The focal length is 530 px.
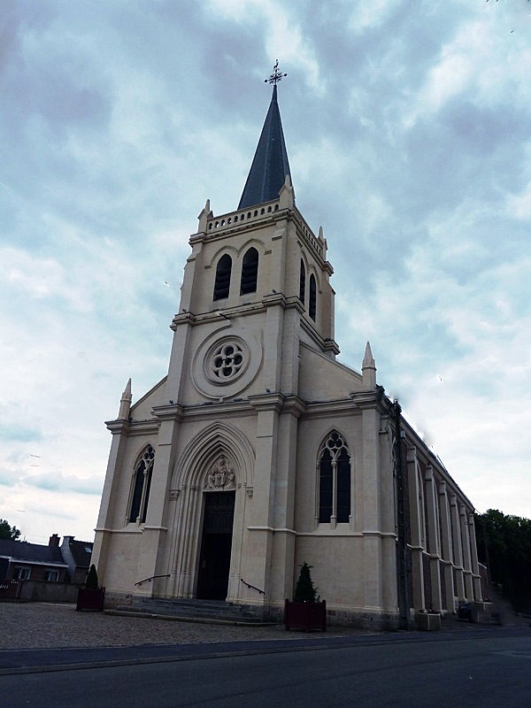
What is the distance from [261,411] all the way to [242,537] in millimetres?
5602

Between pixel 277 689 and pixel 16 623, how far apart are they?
10369 millimetres

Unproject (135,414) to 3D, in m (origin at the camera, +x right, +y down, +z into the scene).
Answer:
(-7.24, 3.38, 29.53)

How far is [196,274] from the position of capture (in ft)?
102

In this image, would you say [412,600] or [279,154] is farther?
[279,154]

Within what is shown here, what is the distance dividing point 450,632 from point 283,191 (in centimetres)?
2395

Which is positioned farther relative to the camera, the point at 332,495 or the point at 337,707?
the point at 332,495

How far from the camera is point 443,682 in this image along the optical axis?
870 cm

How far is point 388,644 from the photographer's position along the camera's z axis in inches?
595

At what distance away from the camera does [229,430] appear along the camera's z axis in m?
25.5

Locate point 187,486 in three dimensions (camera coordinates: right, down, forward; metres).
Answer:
(-3.78, 6.38, 25.52)

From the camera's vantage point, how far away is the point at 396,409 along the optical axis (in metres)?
24.9

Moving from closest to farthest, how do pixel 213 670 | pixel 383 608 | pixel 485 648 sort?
1. pixel 213 670
2. pixel 485 648
3. pixel 383 608

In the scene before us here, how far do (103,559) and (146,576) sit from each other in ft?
12.7

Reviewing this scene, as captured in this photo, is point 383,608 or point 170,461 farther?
point 170,461

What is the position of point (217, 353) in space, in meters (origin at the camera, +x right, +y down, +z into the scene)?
(-2.60, -0.02, 28.56)

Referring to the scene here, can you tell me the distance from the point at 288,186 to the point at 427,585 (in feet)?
76.7

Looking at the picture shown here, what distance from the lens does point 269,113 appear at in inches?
1582

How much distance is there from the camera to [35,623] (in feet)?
49.0

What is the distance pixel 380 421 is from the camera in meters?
23.2

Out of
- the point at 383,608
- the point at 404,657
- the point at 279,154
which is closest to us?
the point at 404,657

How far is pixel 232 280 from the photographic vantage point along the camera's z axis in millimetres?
30281

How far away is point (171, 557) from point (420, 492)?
14345 millimetres
